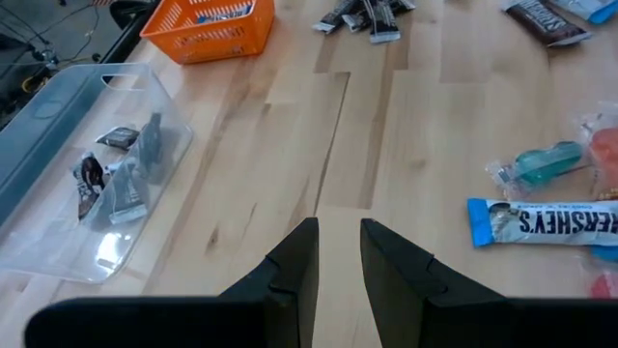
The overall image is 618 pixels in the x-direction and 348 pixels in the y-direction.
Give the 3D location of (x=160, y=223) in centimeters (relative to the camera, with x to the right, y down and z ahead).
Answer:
(-14.0, 4.3, 28.8)

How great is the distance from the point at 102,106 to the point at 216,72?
170 millimetres

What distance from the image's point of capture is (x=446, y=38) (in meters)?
0.317

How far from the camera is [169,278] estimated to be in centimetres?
25.6

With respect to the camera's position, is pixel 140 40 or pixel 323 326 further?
pixel 140 40

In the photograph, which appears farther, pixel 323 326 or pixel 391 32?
pixel 391 32

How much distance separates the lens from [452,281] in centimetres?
6.3

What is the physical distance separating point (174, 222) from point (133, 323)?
272 mm

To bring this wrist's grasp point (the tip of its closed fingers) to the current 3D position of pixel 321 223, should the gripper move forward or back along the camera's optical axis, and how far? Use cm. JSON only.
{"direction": "forward", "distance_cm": 13.7}

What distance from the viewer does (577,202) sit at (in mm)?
190

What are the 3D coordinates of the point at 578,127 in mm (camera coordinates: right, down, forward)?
(200, -37, 231)

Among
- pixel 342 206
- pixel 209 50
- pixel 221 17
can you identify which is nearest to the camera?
pixel 342 206

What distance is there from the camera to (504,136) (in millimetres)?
243

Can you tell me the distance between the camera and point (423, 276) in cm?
6.6

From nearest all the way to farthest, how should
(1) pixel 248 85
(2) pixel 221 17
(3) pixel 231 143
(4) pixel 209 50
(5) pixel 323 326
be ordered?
(5) pixel 323 326, (3) pixel 231 143, (1) pixel 248 85, (4) pixel 209 50, (2) pixel 221 17

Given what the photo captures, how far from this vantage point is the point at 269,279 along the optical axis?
0.064 meters

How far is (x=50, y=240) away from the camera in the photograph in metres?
0.315

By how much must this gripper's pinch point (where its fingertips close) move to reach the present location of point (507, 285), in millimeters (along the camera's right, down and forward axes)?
(111, 48, 82)

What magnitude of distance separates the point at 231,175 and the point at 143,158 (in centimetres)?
8.3

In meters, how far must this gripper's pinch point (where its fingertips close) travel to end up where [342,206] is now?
0.140

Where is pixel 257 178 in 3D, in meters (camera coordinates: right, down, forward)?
(-0.050, 0.001, 0.286)

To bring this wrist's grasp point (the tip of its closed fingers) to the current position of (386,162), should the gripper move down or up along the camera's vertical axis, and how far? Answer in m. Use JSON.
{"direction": "up", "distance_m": 0.031}

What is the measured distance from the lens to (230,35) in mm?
361

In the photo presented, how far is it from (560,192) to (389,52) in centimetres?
20.3

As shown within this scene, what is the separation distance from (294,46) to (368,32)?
89 mm

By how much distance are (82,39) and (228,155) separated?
3.300 metres

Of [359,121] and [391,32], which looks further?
[391,32]
